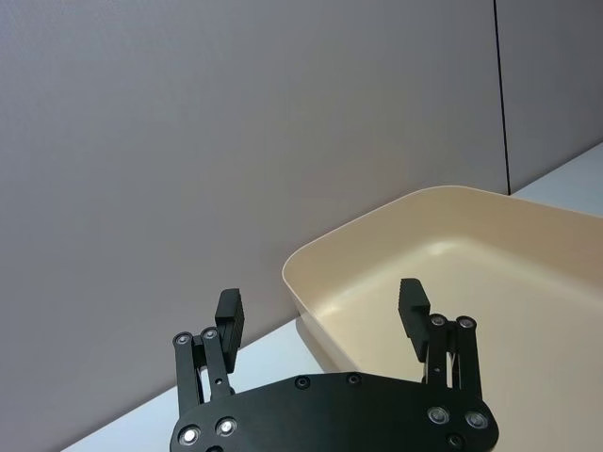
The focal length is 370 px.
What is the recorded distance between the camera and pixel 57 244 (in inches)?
12.09

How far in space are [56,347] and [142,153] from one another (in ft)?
0.622

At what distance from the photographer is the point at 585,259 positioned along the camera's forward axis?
13.31 inches

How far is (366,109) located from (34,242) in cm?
34.0

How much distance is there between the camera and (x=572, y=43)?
21.12 inches

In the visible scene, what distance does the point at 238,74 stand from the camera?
33.9cm

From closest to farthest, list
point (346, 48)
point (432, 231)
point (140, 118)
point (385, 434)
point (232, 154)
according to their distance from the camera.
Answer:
1. point (385, 434)
2. point (140, 118)
3. point (232, 154)
4. point (346, 48)
5. point (432, 231)

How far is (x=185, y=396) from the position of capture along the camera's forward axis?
0.137 metres

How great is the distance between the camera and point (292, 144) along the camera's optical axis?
38.2cm

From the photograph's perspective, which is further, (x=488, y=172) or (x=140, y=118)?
(x=488, y=172)

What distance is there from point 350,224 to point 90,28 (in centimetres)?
30.4

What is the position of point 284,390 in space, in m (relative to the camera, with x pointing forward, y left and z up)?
(0.120, 0.006, -0.055)

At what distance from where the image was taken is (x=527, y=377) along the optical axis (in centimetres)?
29.3

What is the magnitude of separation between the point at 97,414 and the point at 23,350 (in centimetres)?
9.7

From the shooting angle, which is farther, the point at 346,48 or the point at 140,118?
the point at 346,48

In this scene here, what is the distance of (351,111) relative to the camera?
40.3 cm

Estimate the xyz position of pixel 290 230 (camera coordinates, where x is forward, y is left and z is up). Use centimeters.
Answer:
(40.7, 1.4, -1.1)

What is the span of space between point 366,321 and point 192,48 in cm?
31.2

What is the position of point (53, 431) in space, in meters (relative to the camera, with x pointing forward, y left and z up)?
(0.342, 0.232, -0.196)

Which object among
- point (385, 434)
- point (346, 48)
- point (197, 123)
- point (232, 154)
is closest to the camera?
point (385, 434)

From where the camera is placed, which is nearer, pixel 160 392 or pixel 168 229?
pixel 168 229

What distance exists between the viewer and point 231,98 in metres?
0.342

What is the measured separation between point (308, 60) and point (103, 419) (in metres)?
0.407
